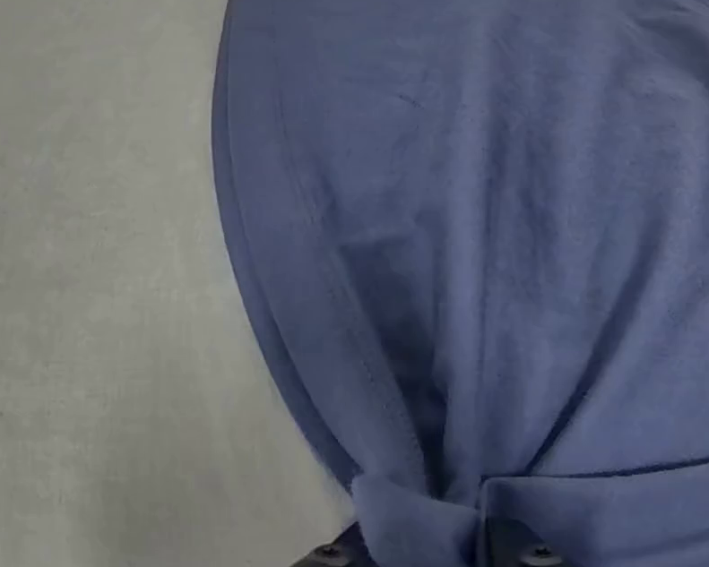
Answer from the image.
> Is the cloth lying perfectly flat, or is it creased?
It is creased, with folds gathering towards the bottom of the view.
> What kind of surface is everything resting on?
A plain, pale greyish surface
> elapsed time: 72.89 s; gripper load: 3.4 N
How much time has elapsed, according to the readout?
72.89 s
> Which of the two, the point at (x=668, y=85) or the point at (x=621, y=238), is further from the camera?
point at (x=668, y=85)
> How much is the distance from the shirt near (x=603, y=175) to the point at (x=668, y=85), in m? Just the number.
0.078
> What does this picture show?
A piece of blue fabric, bunched and folded near the bottom, lies on a plain pale grey surface, with dark gripper parts just visible at the lower edge.
